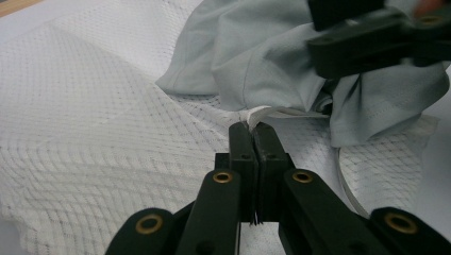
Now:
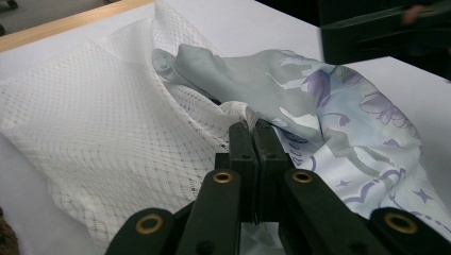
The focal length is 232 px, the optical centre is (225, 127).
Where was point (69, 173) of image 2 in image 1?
[13, 183]
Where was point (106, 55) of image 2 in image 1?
[56, 40]
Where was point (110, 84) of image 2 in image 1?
[61, 73]
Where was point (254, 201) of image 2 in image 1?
on the gripper
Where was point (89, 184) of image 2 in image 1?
[39, 193]
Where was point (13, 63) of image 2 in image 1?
out of view
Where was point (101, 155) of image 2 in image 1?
[52, 158]
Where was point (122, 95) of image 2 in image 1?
[76, 84]
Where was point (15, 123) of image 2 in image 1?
out of view
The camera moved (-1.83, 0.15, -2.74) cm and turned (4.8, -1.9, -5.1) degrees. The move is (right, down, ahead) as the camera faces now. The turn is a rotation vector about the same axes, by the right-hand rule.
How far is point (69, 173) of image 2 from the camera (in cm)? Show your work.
Same point in image 1: (13, 183)
Lens distortion: small
Without the rotation = (13, 183) rotated by (-4.8, 1.9, 5.1) degrees = (18, 183)
Shift in x = 18 - 69 = -51 px
Pixels from centre = 18 - 225 = -207 px
Depth = (focal length * move right - pixels from centre * move ahead) / shift = (232 * (-1.83) - (-207) * (-2.74)) / (-51) = (-424.56 - 567.18) / (-51) = -991.74 / (-51) = 19.4 cm
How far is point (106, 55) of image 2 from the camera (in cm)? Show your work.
Same point in image 1: (56, 40)
Lens distortion: small
Without the rotation = (56, 40) rotated by (-4.8, 1.9, 5.1) degrees = (79, 50)
Shift in x = 79 - 106 = -27 px
Pixels from centre = 79 - 225 = -146 px
Depth = (focal length * move right - pixels from centre * move ahead) / shift = (232 * (-1.83) - (-146) * (-2.74)) / (-27) = (-424.56 - 400.04) / (-27) = -824.6 / (-27) = 30.5 cm
